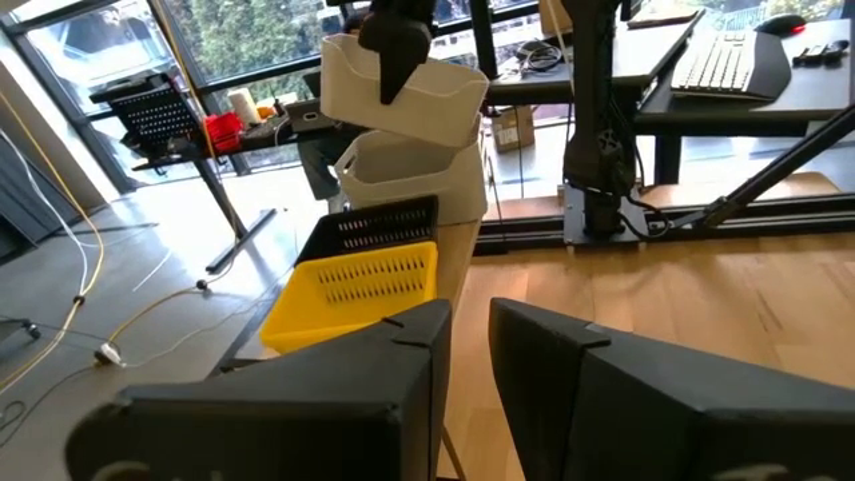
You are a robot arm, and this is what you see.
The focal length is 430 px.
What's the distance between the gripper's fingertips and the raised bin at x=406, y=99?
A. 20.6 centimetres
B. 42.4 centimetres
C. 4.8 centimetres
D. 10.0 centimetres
B
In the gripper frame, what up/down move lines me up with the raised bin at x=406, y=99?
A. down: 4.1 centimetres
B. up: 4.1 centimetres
B
